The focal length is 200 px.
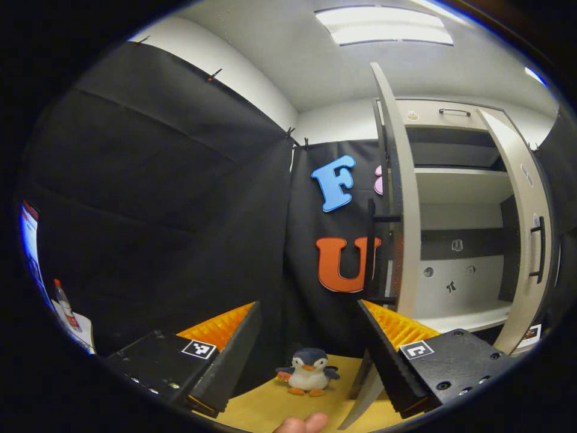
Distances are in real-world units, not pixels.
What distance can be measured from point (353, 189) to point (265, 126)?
577 mm

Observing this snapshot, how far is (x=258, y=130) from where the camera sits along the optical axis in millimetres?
820

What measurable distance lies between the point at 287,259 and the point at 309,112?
67.44 inches

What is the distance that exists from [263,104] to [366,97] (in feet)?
3.42

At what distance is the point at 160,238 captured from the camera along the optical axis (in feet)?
1.55

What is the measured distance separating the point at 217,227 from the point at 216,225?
1.0cm

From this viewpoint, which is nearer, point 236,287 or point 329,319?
point 236,287

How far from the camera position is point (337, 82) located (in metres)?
1.36

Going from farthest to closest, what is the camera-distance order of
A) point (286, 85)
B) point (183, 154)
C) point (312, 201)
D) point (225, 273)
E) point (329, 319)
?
point (286, 85)
point (312, 201)
point (329, 319)
point (225, 273)
point (183, 154)

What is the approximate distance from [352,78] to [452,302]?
199.7 centimetres

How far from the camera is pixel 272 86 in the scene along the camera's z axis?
1429mm

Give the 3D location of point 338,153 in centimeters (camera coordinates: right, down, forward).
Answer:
(28.0, -41.6, 102.1)

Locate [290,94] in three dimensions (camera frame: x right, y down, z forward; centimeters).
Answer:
(-2.1, -140.1, 157.7)

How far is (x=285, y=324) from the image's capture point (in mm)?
820

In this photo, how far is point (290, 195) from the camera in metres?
1.01

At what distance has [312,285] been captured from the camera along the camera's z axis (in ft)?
2.82

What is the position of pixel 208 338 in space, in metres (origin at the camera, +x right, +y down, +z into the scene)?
(-0.049, 0.078, 0.083)

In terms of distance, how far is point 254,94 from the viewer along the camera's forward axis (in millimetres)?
1236

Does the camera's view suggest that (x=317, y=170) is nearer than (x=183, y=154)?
No

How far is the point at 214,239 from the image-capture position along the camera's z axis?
2.051ft

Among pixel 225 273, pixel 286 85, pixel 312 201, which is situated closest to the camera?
pixel 225 273

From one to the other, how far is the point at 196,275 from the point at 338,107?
6.355 ft

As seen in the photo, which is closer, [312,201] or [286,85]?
[312,201]
